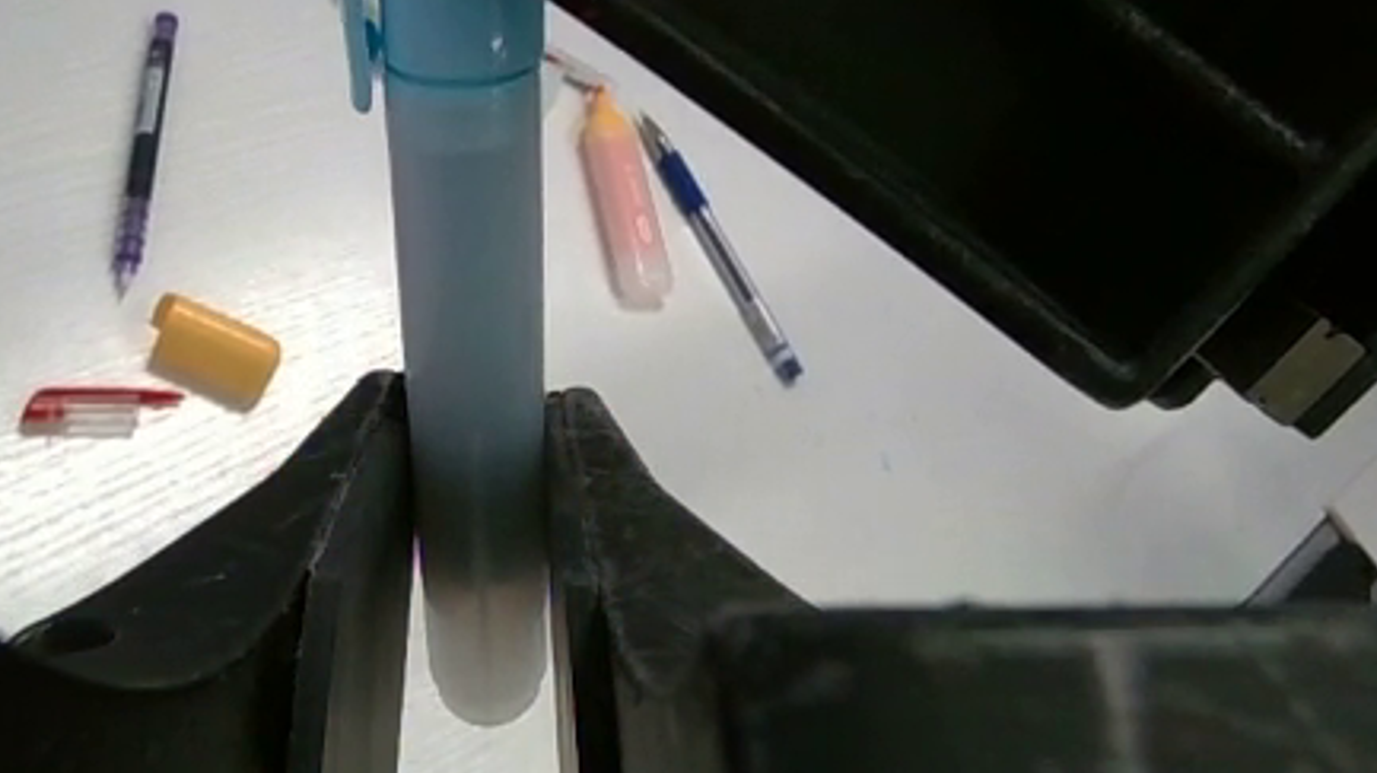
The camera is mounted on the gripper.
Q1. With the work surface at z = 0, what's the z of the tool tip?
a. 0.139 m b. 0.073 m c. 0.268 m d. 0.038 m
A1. c. 0.268 m

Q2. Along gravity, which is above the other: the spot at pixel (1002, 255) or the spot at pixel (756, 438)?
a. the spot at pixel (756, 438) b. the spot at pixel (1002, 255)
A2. b. the spot at pixel (1002, 255)

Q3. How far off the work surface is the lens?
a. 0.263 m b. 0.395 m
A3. b. 0.395 m

